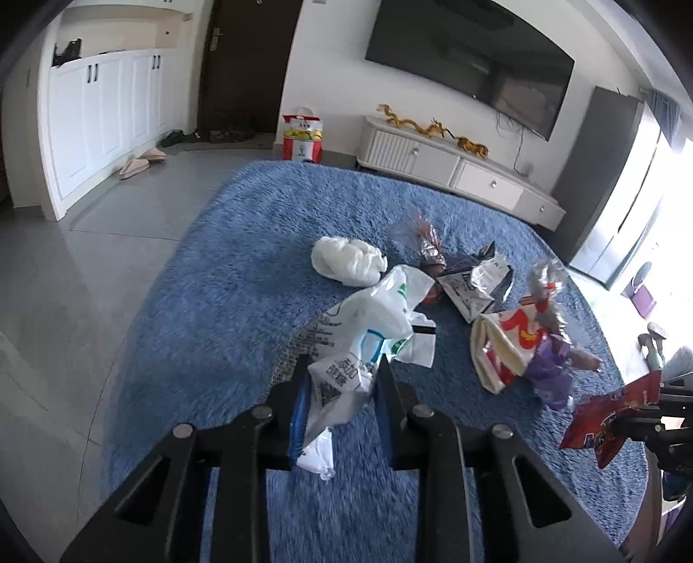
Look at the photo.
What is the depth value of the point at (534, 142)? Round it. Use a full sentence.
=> The scene depth at the point at (534, 142) is 5 feet.
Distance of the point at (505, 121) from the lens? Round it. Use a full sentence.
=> Relative to the camera, the point at (505, 121) sits at a depth of 5 feet.
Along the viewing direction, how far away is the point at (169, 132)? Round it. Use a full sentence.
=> The distance between the lens and the point at (169, 132) is 6 feet.
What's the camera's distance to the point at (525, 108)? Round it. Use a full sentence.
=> Along the camera's viewing axis, the point at (525, 108) is 4 feet out.
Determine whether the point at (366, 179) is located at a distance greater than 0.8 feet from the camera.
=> yes
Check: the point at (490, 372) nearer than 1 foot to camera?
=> yes
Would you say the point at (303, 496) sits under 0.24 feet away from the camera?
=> no
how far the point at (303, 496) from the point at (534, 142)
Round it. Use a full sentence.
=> The segment joining the point at (303, 496) and the point at (534, 142) has a length of 8 feet.
